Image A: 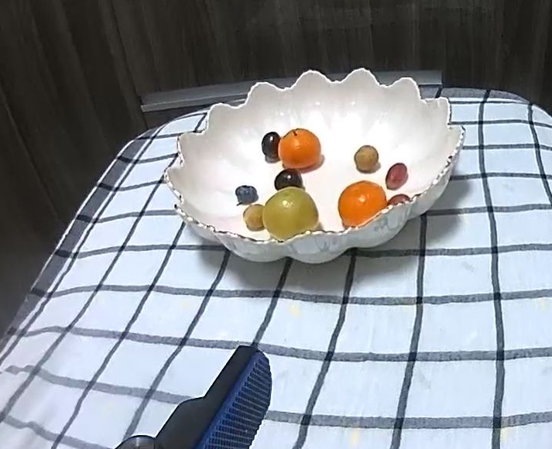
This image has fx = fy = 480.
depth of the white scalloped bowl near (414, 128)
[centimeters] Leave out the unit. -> 48.3
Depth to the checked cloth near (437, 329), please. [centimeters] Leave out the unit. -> 33.0
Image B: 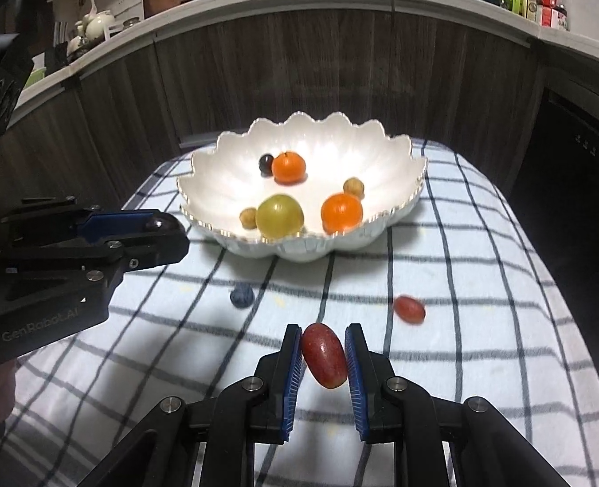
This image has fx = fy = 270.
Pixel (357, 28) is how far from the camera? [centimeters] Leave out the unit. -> 45.6
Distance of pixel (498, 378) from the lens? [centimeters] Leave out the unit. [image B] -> 15.5
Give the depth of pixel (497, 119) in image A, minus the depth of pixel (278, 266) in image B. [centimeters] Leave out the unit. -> 24.4
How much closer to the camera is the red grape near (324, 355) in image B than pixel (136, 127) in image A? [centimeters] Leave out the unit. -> 87.2
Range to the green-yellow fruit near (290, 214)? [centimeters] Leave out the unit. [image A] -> 40.3
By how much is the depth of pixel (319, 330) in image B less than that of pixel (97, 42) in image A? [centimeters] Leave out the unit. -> 74.4
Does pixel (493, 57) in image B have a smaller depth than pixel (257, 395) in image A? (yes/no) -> no
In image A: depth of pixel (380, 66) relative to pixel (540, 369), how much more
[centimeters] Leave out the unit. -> 50.1
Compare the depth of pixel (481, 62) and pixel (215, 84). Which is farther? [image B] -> pixel (215, 84)
